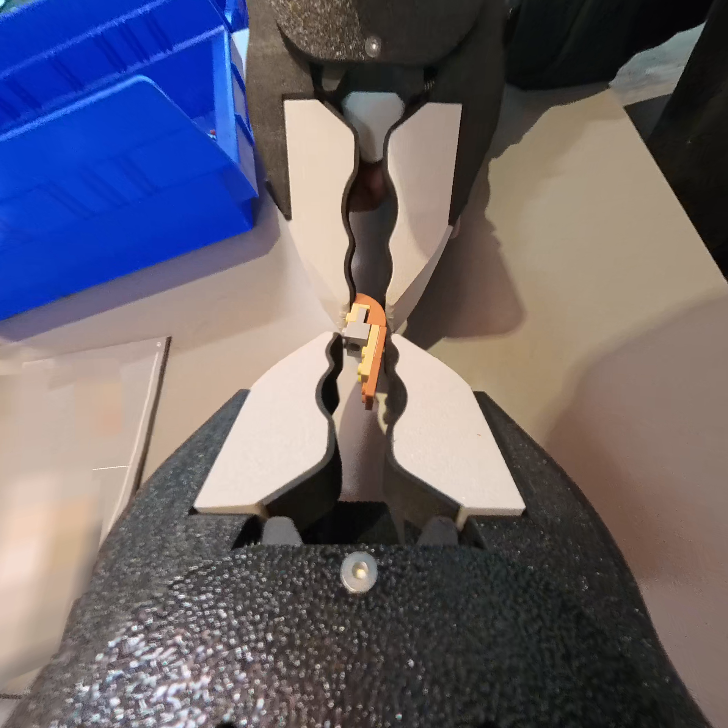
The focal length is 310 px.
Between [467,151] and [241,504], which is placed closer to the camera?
[241,504]

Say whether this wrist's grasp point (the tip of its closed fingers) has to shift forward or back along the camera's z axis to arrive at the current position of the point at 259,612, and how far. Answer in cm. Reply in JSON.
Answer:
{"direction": "back", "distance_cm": 9.8}

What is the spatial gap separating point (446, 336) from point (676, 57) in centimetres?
28.7

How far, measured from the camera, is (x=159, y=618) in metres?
0.04

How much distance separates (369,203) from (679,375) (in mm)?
172

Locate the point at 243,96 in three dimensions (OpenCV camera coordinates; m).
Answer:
(-0.101, -0.224, 0.256)

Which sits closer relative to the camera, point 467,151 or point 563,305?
point 467,151

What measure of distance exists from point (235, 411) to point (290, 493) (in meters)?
0.03

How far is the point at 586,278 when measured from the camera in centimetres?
16.7

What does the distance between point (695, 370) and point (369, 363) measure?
149mm

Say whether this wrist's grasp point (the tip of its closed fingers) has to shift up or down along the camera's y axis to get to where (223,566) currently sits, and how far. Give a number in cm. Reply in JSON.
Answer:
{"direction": "down", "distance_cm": 4.4}

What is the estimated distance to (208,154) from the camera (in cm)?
17.8

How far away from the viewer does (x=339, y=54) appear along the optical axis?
105mm

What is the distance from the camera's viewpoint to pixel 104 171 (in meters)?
0.17

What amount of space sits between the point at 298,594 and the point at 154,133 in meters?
0.22

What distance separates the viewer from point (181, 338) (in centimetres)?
21.3

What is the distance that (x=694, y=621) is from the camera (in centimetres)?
10.9

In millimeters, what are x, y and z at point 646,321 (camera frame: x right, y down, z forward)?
(140, -21, 151)

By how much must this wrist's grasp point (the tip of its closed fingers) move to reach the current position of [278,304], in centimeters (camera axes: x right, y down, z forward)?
(-5.7, -2.9, 6.3)

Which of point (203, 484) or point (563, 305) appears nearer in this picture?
point (203, 484)

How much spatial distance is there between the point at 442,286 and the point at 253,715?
0.18 m

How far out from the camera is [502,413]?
0.281 feet

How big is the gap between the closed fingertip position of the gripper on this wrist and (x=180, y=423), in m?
0.13

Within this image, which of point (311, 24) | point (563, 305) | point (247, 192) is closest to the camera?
point (311, 24)

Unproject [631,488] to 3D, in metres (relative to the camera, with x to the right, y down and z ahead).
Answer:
(0.112, 0.052, 0.127)

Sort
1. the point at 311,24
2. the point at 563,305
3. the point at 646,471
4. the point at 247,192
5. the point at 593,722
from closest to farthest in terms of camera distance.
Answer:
the point at 593,722 < the point at 311,24 < the point at 646,471 < the point at 563,305 < the point at 247,192

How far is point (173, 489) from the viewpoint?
6.5 cm
